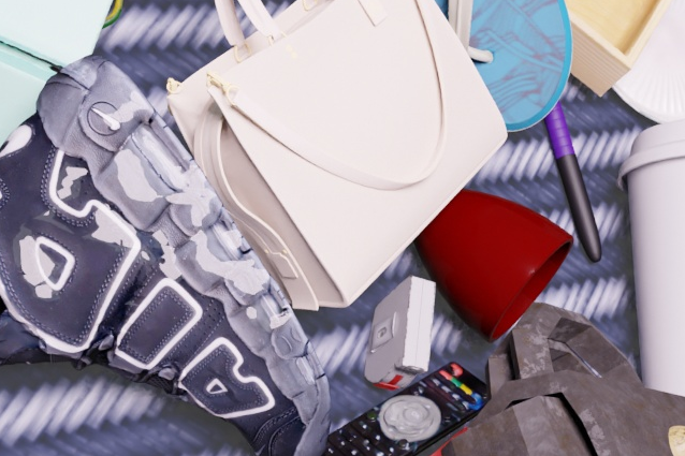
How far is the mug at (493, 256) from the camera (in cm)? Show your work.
Opposite edges: (543, 215), (458, 316)
Physical span: about 8.7 cm
Apparent span = sqrt((543 - 458)^2 + (316 - 215)^2) = 132 px
Focal length: about 990 px
Depth = focal length * physical span / apparent span = 990 * 8.7 / 132 = 65.2 cm
